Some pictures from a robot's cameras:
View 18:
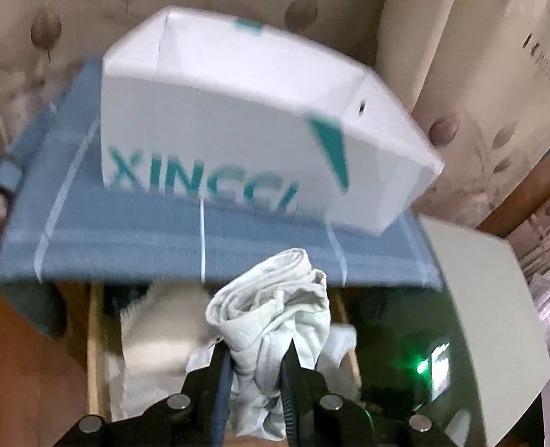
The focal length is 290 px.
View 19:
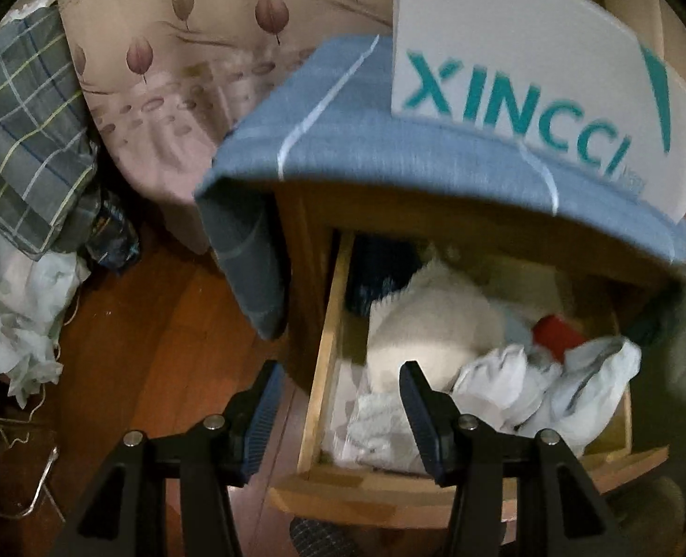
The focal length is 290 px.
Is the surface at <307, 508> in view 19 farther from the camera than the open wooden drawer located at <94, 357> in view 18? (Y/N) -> N
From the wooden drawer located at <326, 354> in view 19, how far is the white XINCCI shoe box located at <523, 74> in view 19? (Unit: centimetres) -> ~24.6 centimeters
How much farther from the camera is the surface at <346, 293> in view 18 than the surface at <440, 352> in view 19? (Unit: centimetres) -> 21.9 centimeters
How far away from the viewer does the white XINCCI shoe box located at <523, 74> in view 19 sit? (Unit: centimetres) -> ~10.5 centimeters
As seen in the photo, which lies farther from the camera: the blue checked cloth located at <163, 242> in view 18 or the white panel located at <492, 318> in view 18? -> the white panel
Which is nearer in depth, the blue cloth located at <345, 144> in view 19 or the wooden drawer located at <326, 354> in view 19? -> the blue cloth
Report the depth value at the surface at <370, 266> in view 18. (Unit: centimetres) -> ~27.9 centimeters
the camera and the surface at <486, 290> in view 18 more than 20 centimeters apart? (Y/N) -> Y
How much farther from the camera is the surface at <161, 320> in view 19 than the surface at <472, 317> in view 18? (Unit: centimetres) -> 23.5 centimeters
